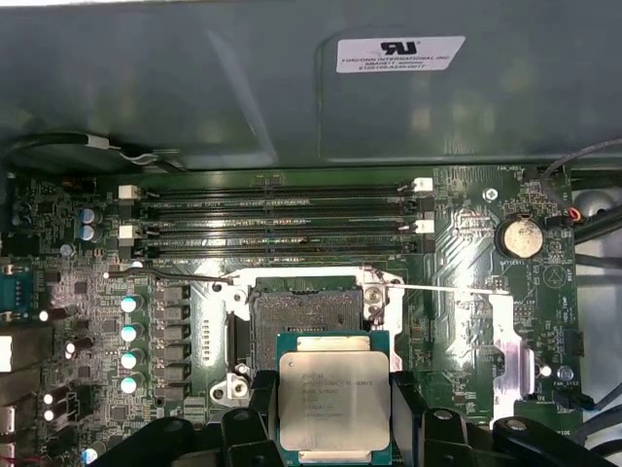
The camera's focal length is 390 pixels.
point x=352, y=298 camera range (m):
0.185
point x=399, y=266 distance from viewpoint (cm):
20.4
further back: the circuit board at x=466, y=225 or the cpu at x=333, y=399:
circuit board
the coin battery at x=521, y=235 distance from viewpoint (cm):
19.8
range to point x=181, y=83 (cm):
11.2
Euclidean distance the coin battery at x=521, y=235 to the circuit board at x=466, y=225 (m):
0.027
